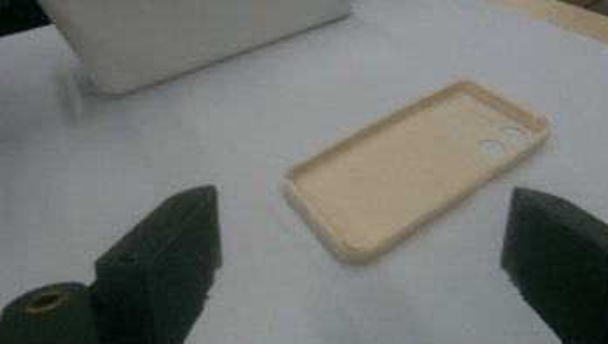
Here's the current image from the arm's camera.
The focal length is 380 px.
Tell me the distance from the viewpoint to the case at (416, 163). (in cm) Leave out the unit. 24.2
Say the depth of the surface at (250, 271). (in cm) Leave out the unit. 20.6
For this image, determine the depth of the surface at (551, 290). (in cm) Leave out the unit. 7.6
